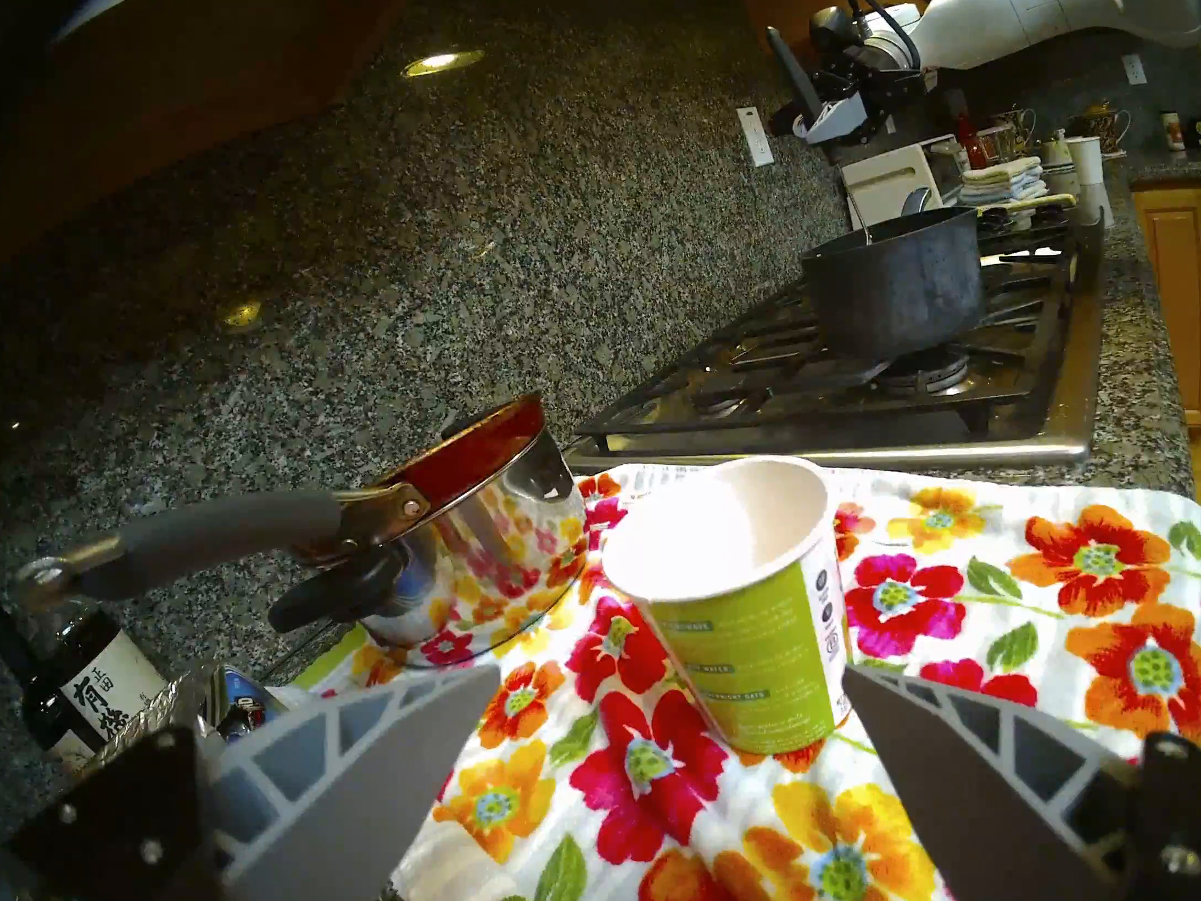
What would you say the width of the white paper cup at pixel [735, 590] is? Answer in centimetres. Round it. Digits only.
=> 7
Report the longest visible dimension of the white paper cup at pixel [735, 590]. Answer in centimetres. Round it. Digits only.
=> 11
